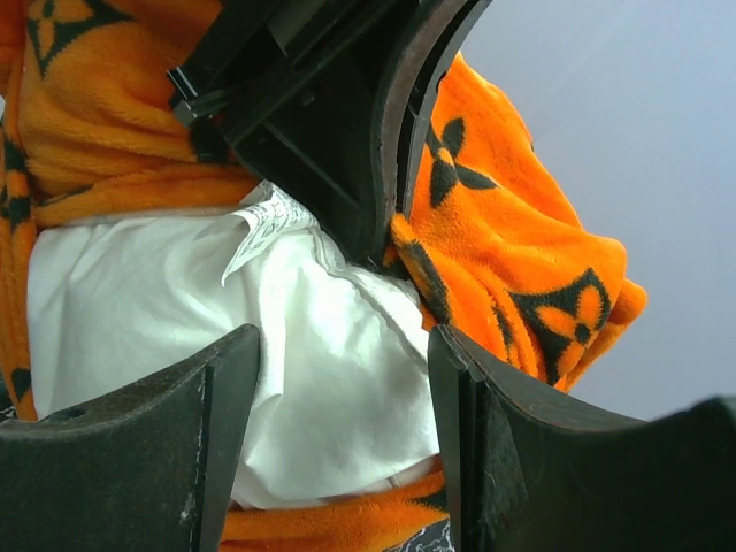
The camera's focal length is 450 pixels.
is the gripper right of the small white printed label at column 270, row 224
=> yes
Compute the depth of the small white printed label at column 270, row 224 in camera coordinates. Answer in meters.
=> 0.155
